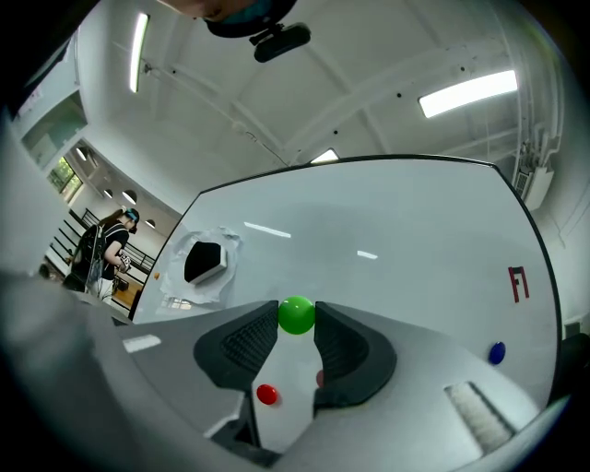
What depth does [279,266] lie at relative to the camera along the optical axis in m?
0.23

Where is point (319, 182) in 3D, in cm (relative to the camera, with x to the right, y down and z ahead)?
(5.5, -12.9, 32.8)

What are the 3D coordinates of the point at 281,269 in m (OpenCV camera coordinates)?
(-0.026, 0.059, 0.229)

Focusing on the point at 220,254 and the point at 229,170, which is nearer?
the point at 220,254

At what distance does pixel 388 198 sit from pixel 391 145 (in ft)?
7.51

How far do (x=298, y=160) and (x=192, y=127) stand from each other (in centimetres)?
212.0

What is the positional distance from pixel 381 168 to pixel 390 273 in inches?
9.99

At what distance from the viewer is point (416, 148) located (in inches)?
59.49

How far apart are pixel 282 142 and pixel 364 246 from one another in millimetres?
2662

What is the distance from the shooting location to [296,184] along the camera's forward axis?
0.35 metres

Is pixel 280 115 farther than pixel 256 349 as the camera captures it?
Yes

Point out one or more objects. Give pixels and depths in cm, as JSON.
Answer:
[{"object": "green magnet", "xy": [297, 313], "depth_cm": 10.4}]

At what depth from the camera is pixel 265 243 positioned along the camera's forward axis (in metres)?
0.27

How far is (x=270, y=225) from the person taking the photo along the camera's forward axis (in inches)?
11.79

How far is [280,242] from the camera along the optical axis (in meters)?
0.26

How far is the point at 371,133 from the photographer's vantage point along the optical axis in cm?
164.0

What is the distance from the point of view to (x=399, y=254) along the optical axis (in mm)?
173
